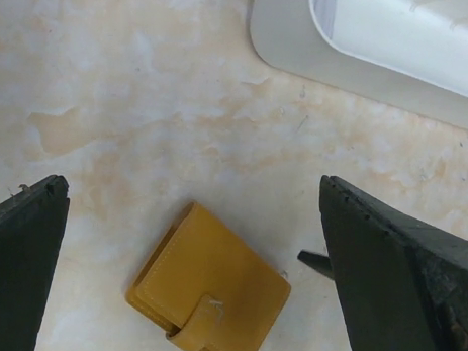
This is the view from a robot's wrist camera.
Which way must you shift to be aligned with the white tray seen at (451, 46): left or right?
right
